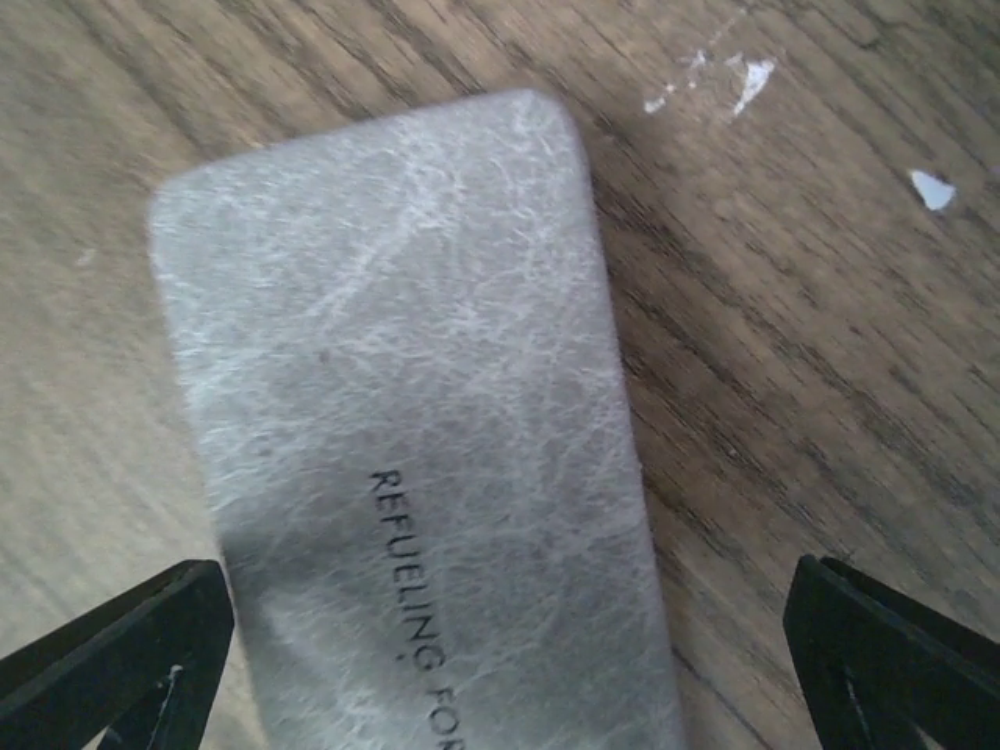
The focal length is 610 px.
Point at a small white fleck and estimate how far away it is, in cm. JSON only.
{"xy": [935, 191], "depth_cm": 10.6}
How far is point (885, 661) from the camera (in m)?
0.071
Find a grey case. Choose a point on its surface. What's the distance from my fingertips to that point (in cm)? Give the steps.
Where the fingertips would meet: pixel (507, 595), depth ≈ 9.5 cm
Grey case: pixel (383, 288), depth ≈ 8.4 cm
Ahead = object depth − fingertip depth = 8.4 − 9.5 = -1.1 cm
Right of the fingertips ≈ -1.7 cm
Down from the fingertips ≈ -4.6 cm
Distance = √(ahead² + right² + down²) = √((-1.1)² + (-1.7)² + (-4.6)²) = 5.0 cm
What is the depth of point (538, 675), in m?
0.088
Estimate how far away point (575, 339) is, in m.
0.082
